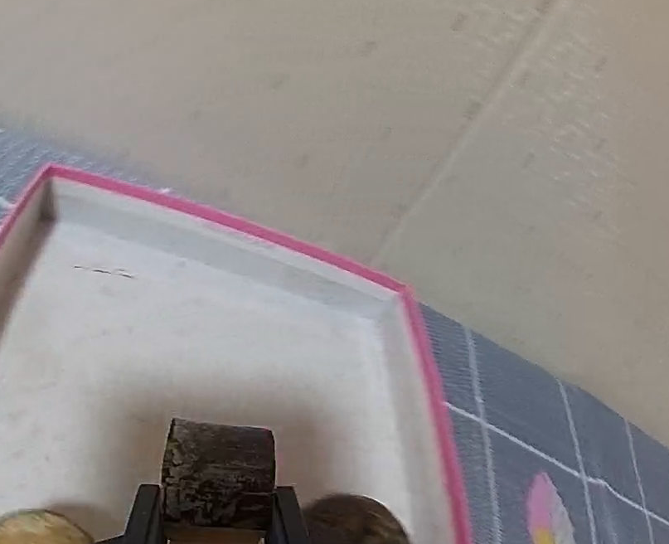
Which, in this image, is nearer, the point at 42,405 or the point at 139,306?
the point at 42,405

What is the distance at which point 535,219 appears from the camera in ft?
0.99

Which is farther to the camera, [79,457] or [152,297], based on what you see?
[152,297]

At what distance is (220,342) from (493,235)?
188 millimetres

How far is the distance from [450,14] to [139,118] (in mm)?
176

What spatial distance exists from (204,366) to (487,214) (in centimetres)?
19.5

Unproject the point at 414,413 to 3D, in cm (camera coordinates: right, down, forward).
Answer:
(3.8, 6.2, 22.3)

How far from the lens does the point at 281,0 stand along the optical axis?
9.00 inches

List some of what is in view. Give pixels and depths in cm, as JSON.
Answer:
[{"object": "dark round fruit", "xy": [363, 540], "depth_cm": 14.6}, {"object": "pink-rimmed tray", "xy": [417, 328], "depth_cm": 25.1}, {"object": "dark bark-skinned chunk", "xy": [218, 478], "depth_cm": 10.0}]

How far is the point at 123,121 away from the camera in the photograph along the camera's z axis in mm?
261

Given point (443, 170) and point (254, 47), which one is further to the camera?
point (443, 170)

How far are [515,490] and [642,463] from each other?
0.22 meters

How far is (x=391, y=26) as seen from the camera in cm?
23.8

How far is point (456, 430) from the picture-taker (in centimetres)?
25.8

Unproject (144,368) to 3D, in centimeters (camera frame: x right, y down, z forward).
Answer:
(-7.2, 3.6, 18.1)

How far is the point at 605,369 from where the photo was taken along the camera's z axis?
0.38m

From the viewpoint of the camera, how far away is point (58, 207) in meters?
0.21

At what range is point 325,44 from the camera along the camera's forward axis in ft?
0.80
